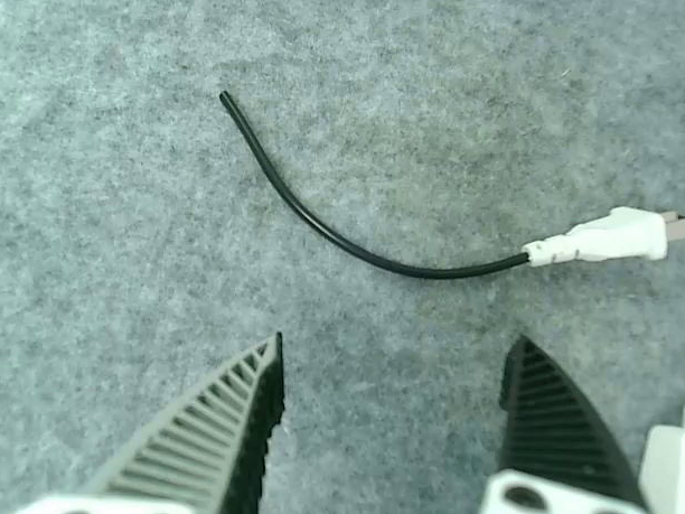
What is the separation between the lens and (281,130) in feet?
0.567

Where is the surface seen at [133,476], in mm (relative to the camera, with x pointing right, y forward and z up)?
(-34, 82, -35)

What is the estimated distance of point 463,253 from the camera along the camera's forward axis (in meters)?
0.178

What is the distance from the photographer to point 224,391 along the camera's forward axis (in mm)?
101

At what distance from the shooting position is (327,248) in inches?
6.72

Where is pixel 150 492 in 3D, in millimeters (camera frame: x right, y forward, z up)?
(-30, 78, -36)

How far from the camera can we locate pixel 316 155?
175mm

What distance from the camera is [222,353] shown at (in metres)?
0.163

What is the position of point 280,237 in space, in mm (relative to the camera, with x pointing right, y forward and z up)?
(-21, 169, 6)

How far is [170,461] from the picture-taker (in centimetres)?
8.4

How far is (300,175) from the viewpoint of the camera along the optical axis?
0.570 feet

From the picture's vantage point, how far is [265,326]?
16.5 centimetres
